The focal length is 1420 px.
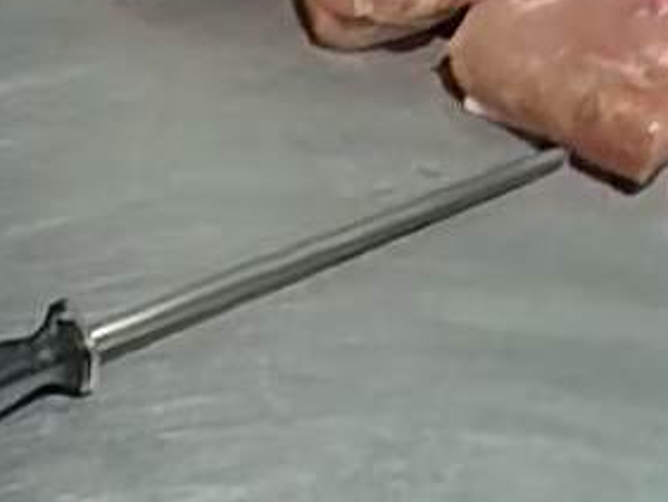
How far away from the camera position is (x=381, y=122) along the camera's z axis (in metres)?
0.803

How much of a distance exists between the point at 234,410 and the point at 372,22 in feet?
0.897

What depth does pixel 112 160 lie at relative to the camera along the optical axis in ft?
2.446

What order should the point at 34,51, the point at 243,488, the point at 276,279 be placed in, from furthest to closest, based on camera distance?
the point at 34,51 → the point at 276,279 → the point at 243,488

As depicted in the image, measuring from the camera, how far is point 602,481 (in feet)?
2.136

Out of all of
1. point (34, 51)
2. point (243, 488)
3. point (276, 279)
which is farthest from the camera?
point (34, 51)

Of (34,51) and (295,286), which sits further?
(34,51)

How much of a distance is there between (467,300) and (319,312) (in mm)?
75

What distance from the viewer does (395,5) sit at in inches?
32.35

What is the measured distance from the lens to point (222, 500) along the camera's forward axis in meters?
0.621

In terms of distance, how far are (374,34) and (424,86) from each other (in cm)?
4.2

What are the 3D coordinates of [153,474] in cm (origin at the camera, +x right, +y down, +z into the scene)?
(-7.9, 9.8, 61.9)

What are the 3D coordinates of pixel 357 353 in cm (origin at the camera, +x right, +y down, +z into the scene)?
(1.1, 4.9, 69.0)

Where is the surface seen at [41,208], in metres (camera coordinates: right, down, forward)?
(-0.149, -0.022, 0.718)

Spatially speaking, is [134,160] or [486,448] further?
[134,160]

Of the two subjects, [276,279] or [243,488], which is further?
[276,279]

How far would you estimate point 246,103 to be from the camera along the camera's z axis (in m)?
0.793

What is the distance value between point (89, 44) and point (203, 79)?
7.2cm

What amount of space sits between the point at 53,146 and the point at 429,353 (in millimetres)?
227

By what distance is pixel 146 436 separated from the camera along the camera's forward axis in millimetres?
635

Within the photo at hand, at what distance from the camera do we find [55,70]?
79.0 cm

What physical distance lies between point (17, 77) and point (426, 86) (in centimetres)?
23.5

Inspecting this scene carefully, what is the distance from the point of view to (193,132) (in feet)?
2.525
